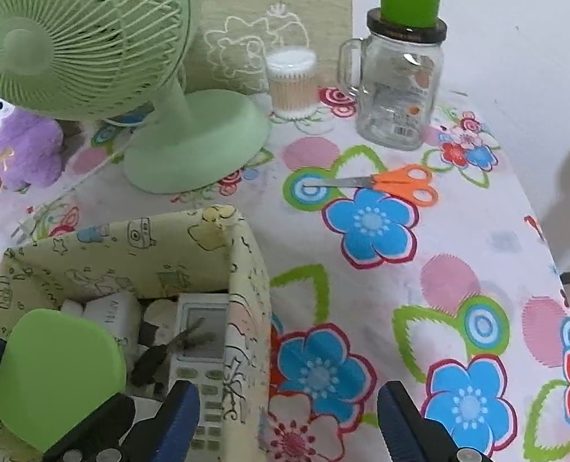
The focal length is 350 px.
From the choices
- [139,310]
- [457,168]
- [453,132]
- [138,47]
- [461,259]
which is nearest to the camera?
[138,47]

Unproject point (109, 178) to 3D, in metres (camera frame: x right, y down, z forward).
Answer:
(-0.208, -0.070, 0.380)

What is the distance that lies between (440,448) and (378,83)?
11.98 inches

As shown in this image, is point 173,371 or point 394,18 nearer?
point 173,371

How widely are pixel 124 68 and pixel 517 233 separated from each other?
0.350m

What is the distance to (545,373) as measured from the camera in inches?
7.92

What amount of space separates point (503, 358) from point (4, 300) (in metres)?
0.378

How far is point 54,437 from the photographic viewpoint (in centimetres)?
11.4

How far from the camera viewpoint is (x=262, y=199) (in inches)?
12.83

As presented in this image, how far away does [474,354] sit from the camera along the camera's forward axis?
0.221m

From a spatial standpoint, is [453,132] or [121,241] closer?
[121,241]

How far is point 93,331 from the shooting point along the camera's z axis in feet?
0.470

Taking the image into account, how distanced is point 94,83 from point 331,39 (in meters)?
0.294

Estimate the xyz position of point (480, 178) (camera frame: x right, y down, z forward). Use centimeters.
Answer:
(20.0, -6.3, 32.3)

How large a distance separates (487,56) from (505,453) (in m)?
0.474

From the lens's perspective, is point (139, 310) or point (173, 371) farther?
point (139, 310)

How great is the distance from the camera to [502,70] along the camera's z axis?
400 millimetres

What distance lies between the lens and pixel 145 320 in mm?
243

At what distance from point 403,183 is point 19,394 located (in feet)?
1.121

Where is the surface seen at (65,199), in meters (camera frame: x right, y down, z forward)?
(-0.271, -0.052, 0.374)

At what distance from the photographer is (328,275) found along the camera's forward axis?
27.1 cm

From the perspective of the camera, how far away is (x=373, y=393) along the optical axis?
0.214 m

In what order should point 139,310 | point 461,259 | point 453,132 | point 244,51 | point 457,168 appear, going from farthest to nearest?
point 244,51
point 453,132
point 457,168
point 461,259
point 139,310
